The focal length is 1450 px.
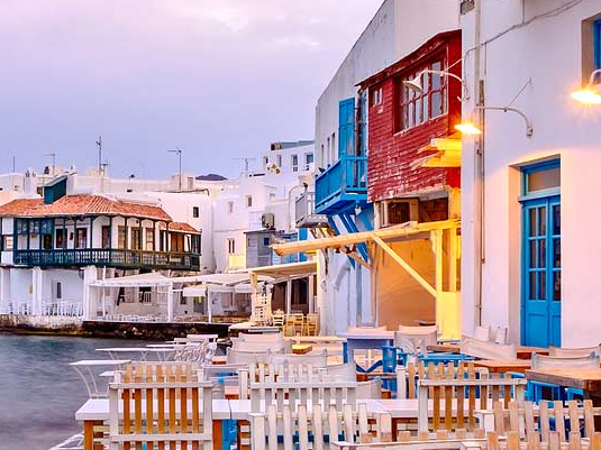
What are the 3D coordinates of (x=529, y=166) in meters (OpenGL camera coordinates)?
(2.25, 0.58, -14.60)

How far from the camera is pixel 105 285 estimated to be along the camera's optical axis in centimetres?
5722

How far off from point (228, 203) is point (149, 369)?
54359 mm

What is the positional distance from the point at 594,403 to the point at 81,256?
4902cm

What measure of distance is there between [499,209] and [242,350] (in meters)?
3.02

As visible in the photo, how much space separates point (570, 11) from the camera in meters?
13.3

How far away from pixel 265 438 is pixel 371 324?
20.0m

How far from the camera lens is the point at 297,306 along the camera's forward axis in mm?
53499

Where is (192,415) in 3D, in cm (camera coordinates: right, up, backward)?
(-56, -100, -755)

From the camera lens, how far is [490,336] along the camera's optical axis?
14.3 metres

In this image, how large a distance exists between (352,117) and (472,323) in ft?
31.4

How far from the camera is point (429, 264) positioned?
24.1m

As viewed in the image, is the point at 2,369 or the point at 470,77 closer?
the point at 470,77

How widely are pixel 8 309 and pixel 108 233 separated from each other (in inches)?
211

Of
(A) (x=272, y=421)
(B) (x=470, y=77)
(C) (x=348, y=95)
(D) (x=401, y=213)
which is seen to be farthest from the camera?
(C) (x=348, y=95)

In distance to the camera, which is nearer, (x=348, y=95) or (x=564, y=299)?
(x=564, y=299)

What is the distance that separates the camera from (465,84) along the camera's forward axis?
53.2 ft

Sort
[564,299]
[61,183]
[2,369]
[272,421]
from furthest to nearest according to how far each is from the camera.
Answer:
1. [61,183]
2. [2,369]
3. [564,299]
4. [272,421]

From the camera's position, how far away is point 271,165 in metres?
68.5

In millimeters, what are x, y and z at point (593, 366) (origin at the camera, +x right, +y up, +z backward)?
(1820, -884, -9270)

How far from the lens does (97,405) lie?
8.12 metres

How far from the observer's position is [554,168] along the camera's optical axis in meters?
14.1
